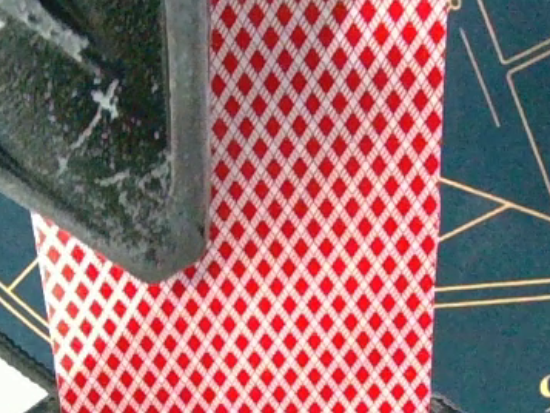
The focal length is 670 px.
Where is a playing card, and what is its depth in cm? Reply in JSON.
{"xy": [315, 167], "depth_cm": 9.8}
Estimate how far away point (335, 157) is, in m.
0.098
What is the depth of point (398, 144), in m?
0.097
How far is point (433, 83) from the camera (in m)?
0.095
